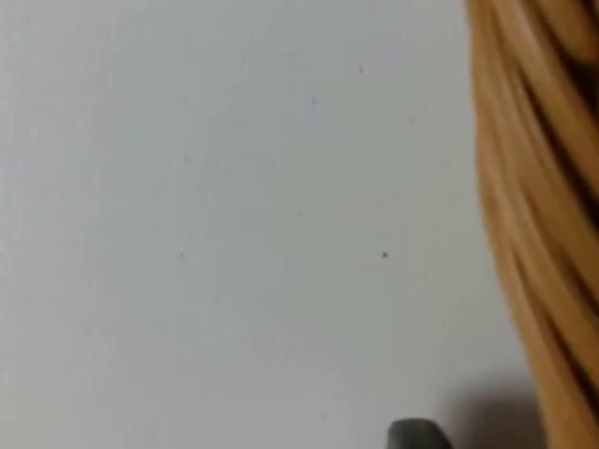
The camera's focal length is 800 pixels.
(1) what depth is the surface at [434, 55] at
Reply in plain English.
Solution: It's about 12.2cm away.
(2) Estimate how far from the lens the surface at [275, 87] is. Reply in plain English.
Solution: 12.2cm.
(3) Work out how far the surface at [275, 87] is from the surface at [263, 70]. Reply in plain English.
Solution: About 0.3cm apart.
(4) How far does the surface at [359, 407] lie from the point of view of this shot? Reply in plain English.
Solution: Approximately 12.6cm.
